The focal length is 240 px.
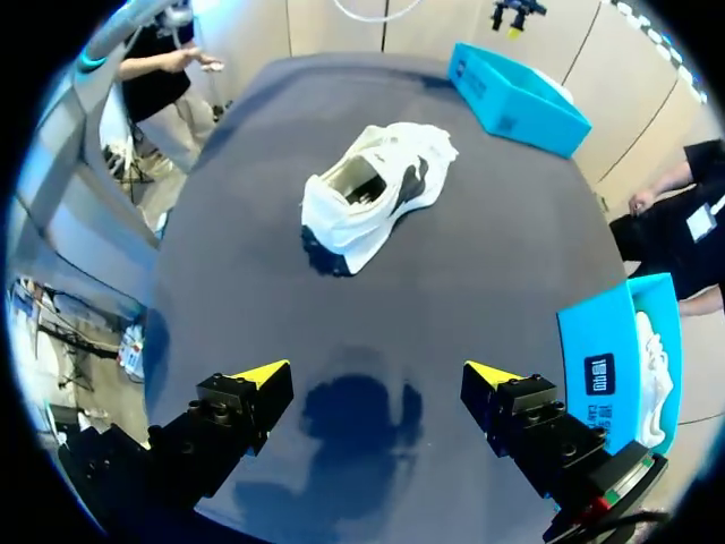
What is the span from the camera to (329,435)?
220 millimetres

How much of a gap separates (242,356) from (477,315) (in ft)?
0.964

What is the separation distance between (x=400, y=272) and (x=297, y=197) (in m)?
0.187

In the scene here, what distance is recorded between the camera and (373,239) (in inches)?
10.92

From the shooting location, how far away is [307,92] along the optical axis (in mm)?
446

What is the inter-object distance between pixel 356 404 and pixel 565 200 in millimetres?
556

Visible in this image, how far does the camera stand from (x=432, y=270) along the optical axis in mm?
299

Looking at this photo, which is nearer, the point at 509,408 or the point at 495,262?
the point at 509,408

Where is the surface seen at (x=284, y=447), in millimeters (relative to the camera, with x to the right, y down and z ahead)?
(-108, 193, 208)

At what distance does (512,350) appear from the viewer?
0.880 feet

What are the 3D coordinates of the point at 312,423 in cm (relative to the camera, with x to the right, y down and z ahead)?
(-7.4, 16.1, 22.3)

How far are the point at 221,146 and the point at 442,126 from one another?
0.471 metres

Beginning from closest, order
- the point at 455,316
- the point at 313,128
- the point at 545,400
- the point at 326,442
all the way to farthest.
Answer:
the point at 545,400 < the point at 326,442 < the point at 455,316 < the point at 313,128

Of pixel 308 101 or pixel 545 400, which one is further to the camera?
pixel 308 101

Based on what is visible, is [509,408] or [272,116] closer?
[509,408]

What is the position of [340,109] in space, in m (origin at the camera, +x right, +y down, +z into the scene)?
(-0.082, -0.366, 0.417)

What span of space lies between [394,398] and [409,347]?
0.201 ft

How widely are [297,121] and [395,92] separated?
263mm

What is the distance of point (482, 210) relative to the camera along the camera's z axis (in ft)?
1.123

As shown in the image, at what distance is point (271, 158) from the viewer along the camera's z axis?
352mm

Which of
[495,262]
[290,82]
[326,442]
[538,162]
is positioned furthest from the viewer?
[290,82]

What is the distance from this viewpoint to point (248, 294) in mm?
269

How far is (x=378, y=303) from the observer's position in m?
0.279
